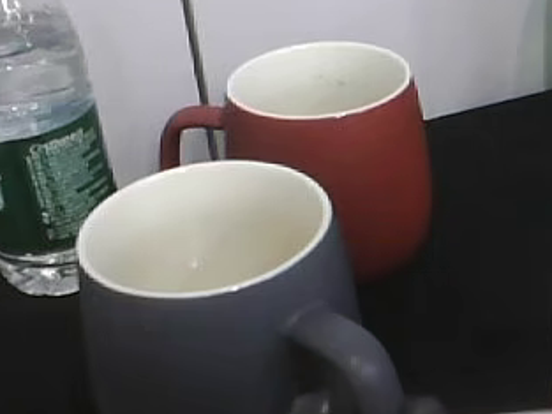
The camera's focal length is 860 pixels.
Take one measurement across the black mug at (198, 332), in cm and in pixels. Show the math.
Physical span ≈ 8.3 cm
Opposite edges: (89, 361), (353, 293)
Apparent span = √((353 - 89)² + (361 - 293)²) = 273 px
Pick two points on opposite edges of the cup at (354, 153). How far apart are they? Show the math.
Physical span ≈ 9.8 cm
Opposite edges: (228, 83), (431, 196)
Apparent span = √((431 - 228)² + (196 - 83)²) = 232 px
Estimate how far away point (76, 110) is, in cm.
35.4
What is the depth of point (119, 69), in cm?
42.3
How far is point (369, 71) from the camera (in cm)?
38.0
